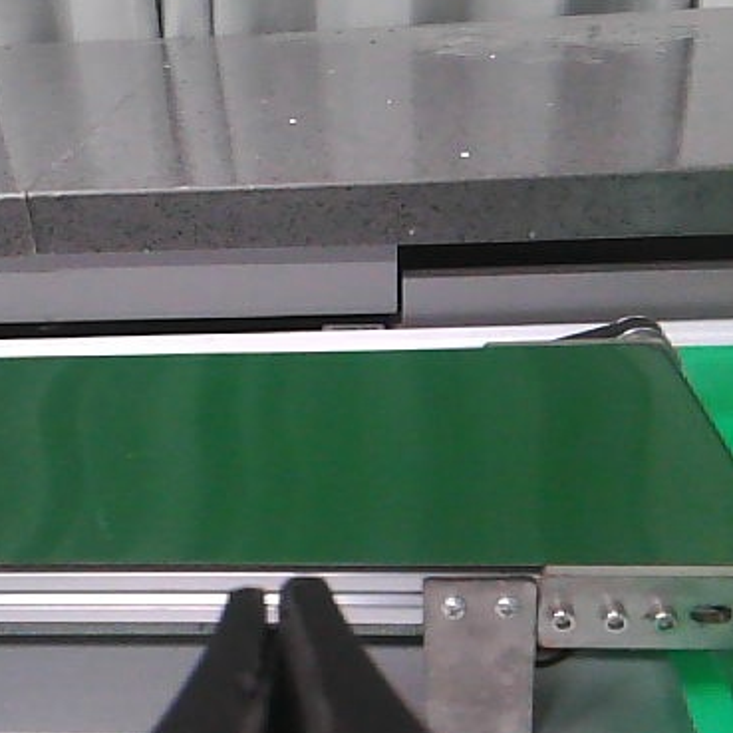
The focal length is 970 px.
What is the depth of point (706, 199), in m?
0.546
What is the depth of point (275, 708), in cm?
8.8
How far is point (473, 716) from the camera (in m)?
0.319
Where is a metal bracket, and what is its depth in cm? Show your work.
Location: (479, 620)
Edges: (426, 662), (533, 662)
Apparent span = 533 − 426 = 107 px
Actual span ≈ 3.3 cm
Distance from the camera = focal length × actual span ÷ apparent span = 970 × 3.3 ÷ 107 = 29.9 cm
